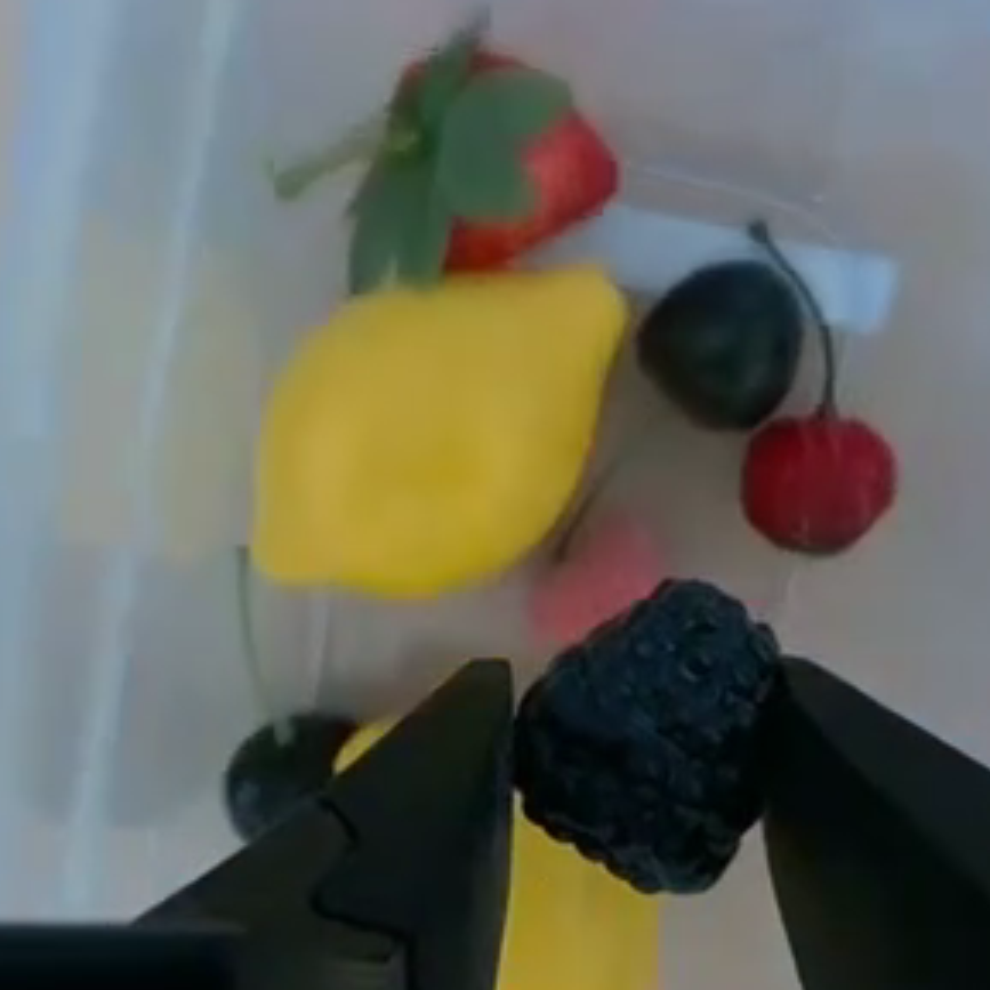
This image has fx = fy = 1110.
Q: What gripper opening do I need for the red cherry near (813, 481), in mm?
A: Around 22 millimeters across.
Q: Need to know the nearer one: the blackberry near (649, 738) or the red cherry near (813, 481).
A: It looks like the blackberry is nearer.
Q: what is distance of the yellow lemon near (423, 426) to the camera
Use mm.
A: It's about 136 millimeters away.
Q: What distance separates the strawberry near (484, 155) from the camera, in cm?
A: 14 centimeters or so.
